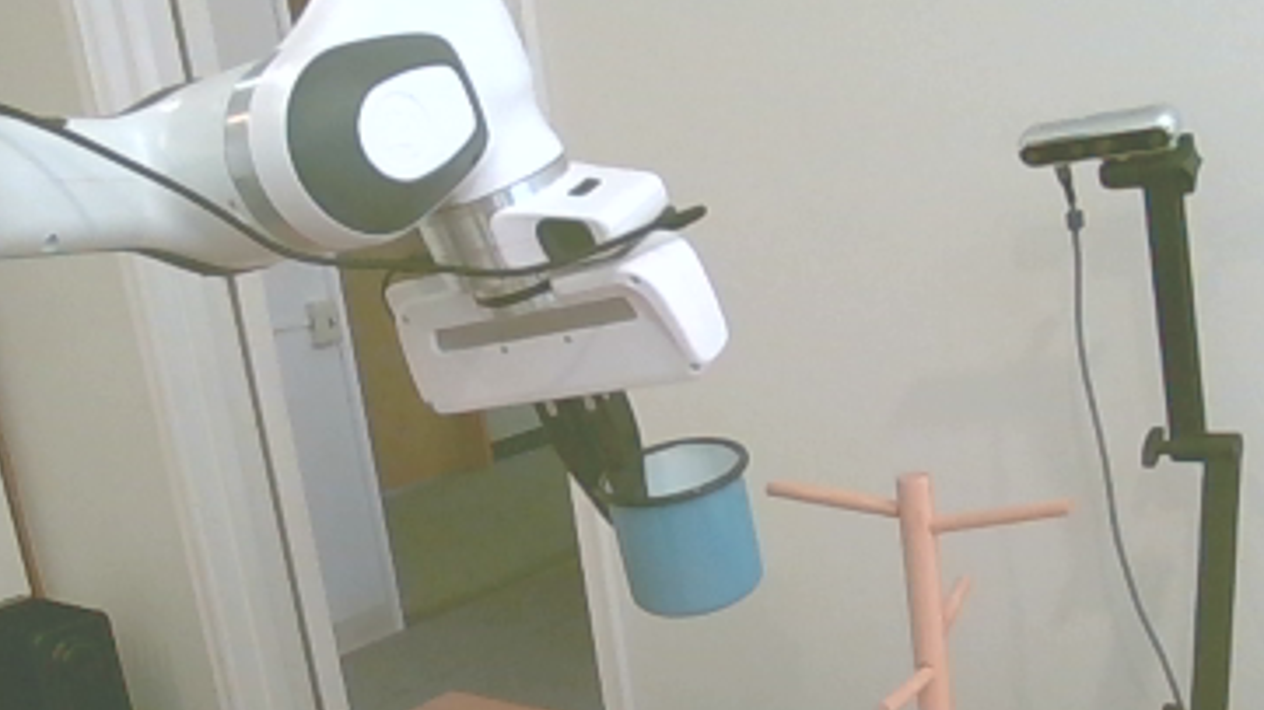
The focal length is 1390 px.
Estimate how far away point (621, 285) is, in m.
0.71
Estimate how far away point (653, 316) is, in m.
0.72
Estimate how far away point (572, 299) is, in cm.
73.8
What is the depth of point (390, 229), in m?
0.64
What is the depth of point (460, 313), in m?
0.78
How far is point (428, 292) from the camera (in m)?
0.78
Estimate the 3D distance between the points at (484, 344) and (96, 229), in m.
0.21
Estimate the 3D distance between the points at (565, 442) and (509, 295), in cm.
10.3
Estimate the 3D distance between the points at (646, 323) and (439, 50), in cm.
16.9
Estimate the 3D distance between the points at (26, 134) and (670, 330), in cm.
31.2
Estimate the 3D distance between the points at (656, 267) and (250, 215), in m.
0.20
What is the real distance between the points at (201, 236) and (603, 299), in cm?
20.2
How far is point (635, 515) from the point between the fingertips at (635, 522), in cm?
1.7
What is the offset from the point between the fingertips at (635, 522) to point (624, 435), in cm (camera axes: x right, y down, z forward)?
-0.5, -5.0, -3.6
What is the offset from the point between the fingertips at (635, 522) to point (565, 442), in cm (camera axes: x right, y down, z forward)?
-4.0, -4.6, -2.7
